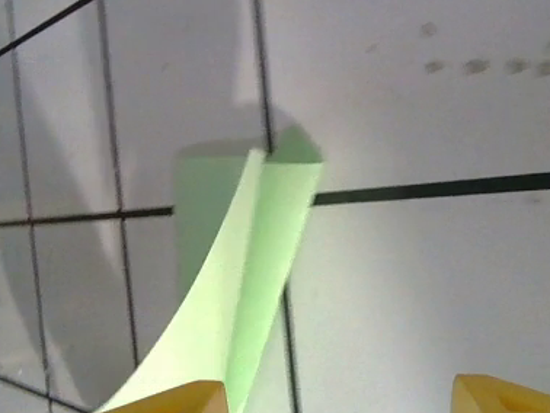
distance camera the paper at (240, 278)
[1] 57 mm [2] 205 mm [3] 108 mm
[2]
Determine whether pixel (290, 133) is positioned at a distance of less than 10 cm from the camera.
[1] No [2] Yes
[1]
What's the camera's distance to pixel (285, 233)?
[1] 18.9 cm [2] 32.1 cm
[1]
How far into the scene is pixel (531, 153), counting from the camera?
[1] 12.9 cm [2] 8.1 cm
[1]
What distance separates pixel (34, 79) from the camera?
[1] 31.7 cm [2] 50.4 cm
[1]
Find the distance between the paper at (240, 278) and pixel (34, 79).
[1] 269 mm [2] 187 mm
[2]
